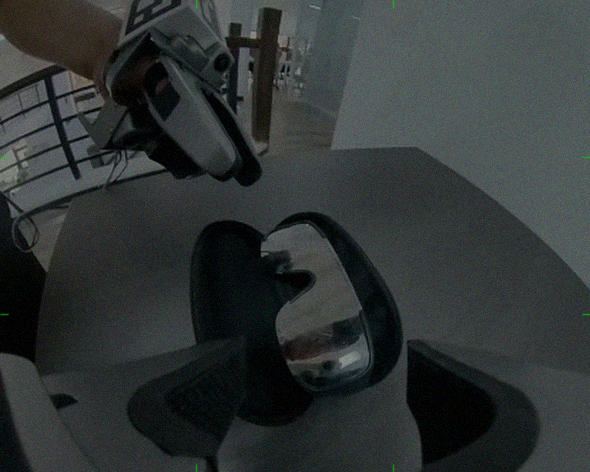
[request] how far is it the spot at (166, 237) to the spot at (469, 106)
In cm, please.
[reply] 66.1
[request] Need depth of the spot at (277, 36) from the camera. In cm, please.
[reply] 131.9
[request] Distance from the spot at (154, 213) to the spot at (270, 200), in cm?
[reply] 14.7
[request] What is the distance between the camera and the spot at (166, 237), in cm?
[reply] 22.7
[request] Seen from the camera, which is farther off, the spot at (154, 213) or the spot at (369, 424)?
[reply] spot at (154, 213)
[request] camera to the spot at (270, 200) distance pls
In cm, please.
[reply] 28.6
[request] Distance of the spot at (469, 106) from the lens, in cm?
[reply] 37.4
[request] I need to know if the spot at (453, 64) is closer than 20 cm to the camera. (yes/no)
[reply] no
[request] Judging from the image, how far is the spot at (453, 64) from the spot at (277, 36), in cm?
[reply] 156.7
